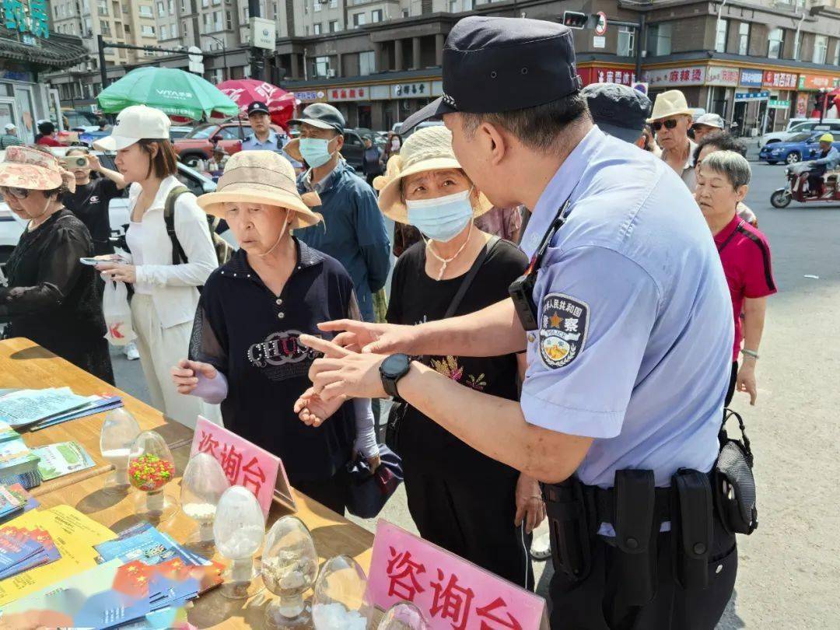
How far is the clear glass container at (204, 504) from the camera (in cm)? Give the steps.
Endpoints: (215, 458), (188, 544)
Real span ~ 22.9 cm
Span in pixels = sqrt((215 - 188)**2 + (544 - 458)**2) = 90 px
Focal length ~ 600 px
Distance = focal length * real span / span in pixels = 600 * 22.9 / 90 = 152.7 cm
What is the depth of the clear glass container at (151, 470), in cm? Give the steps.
Endpoints: (155, 432), (146, 516)
Real span ~ 23.4 cm
Span in pixels = sqrt((155 - 146)**2 + (516 - 432)**2) = 84 px
Distance = focal length * real span / span in pixels = 600 * 23.4 / 84 = 167.1 cm
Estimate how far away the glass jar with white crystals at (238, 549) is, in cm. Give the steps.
Endpoints: (238, 485), (238, 598)
Real span ~ 25.5 cm
Span in pixels = 598 - 485 = 113 px
Distance = focal length * real span / span in pixels = 600 * 25.5 / 113 = 135.4 cm
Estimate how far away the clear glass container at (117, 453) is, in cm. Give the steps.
Endpoints: (124, 408), (106, 487)
Real span ~ 24.6 cm
Span in pixels = sqrt((124 - 106)**2 + (487 - 408)**2) = 81 px
Distance = focal length * real span / span in pixels = 600 * 24.6 / 81 = 182.2 cm
